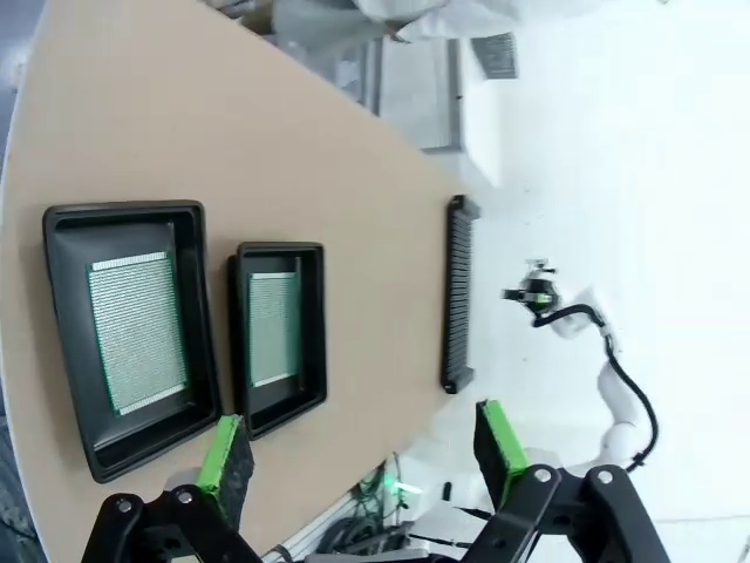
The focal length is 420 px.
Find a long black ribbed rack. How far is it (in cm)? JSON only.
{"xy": [457, 294], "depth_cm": 103.5}
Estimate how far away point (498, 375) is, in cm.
211.9
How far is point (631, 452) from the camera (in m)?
0.78
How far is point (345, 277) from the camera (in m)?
0.59
